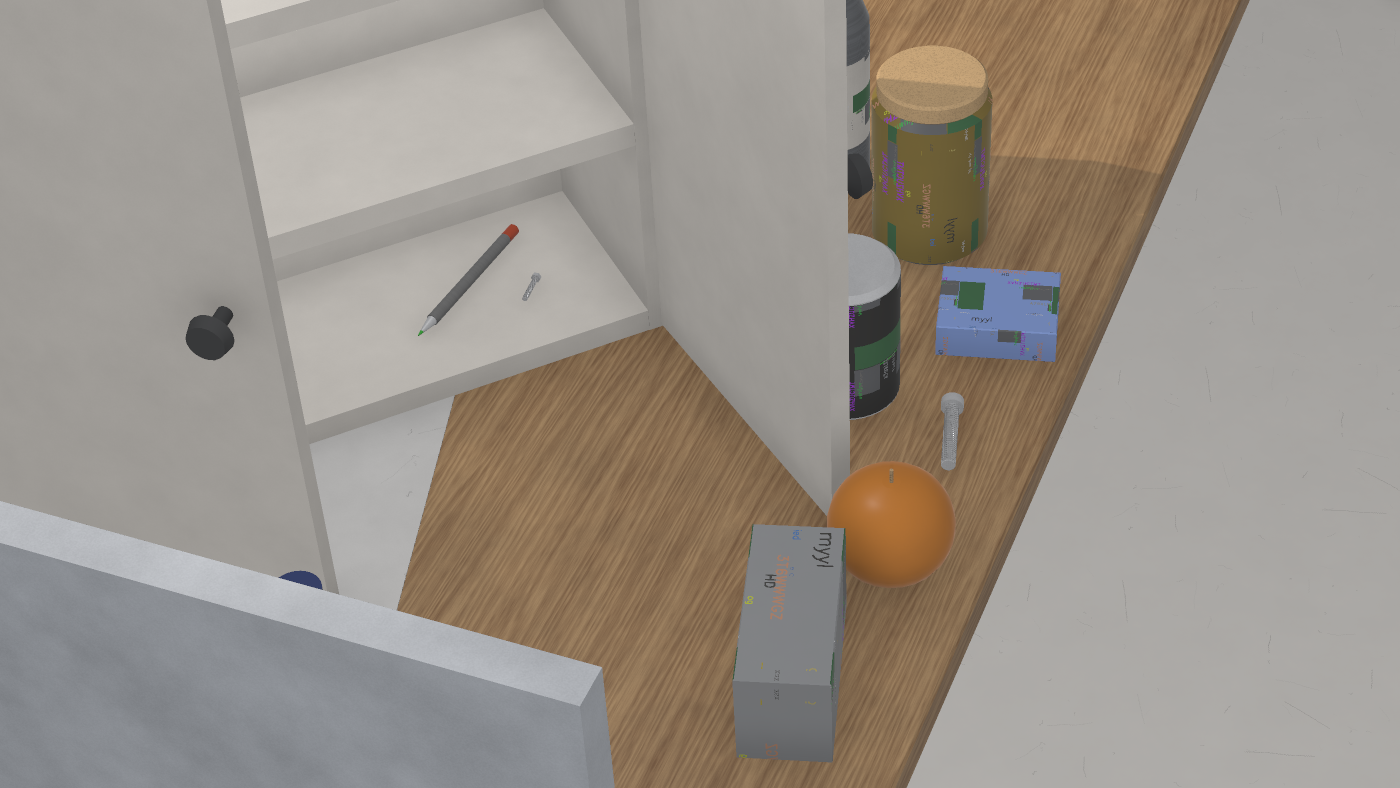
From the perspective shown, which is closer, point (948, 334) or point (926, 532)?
point (926, 532)

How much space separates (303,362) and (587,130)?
0.878 feet

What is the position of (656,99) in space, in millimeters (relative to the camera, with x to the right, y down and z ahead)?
(-28, -192, 1701)

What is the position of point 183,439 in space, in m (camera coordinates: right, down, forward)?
(-0.312, 0.028, 1.574)

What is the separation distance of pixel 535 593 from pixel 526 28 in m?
0.413

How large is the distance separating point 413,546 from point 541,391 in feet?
0.549

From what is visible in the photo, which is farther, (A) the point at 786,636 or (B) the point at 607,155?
(B) the point at 607,155

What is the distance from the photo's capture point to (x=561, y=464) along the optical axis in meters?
1.752

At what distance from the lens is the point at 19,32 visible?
139.0 cm

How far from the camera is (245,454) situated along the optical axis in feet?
5.142

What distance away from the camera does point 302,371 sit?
1806mm

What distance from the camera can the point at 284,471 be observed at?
1567 millimetres

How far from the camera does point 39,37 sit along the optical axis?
1.388 meters

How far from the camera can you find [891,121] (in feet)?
5.958

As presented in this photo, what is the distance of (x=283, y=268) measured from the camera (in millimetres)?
1877

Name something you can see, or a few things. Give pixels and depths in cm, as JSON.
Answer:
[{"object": "box", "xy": [790, 643], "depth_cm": 152.8}, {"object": "bolt", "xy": [950, 428], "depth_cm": 174.3}]

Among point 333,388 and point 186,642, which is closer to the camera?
point 186,642

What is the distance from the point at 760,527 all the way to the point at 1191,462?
115.8cm
